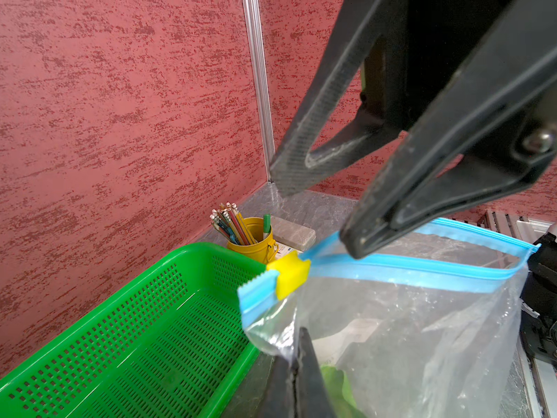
What's the 3D distance the point at column 188, row 70 to the point at column 144, row 297? Report lengths in meters. Digits only. 0.495
Please tell me the depth of the point at column 116, row 254 as seen from the camera. Report lengths in meters. Digits only. 0.543
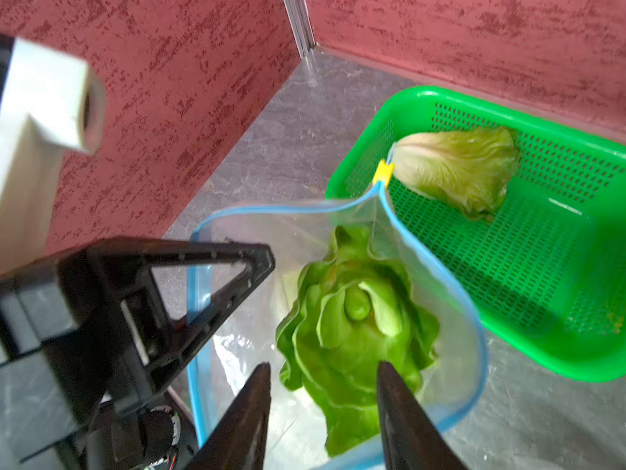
What's the 3D distance the point at column 292, row 132 to the point at column 119, row 320? Report lengths in meters. Digits only. 0.530
Please tell me the depth of the point at column 29, row 17 as seen from the camera. Report lengths in meters. Digits only. 0.328
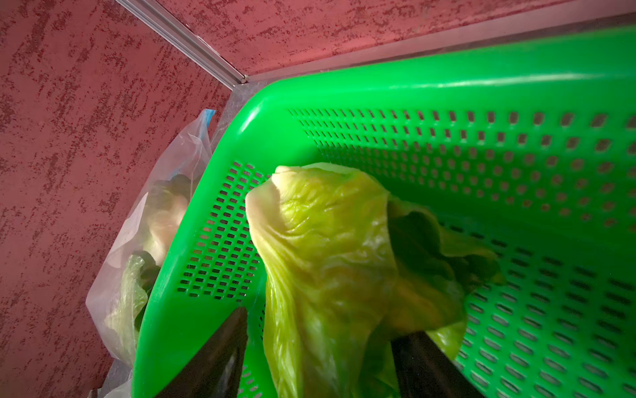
What's the 3D distance the point at column 113, row 188 to the point at column 395, row 358? Report lengths in meters. Digits only. 0.564
Please tell me the depth of the point at column 395, row 358 as seen from the camera. Report lengths in meters. Digits only. 0.087
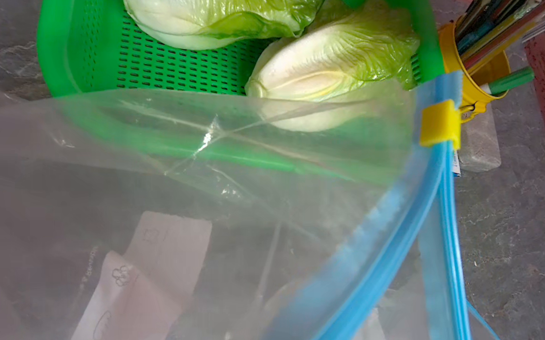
What's the 3D distance the point at column 253, row 1 to the point at column 88, row 15? Report lengths in meters. Digits only. 0.140
Please tell me the depth of the point at column 149, row 10 as seen from the camera. Report lengths in meters. Digits only. 0.277
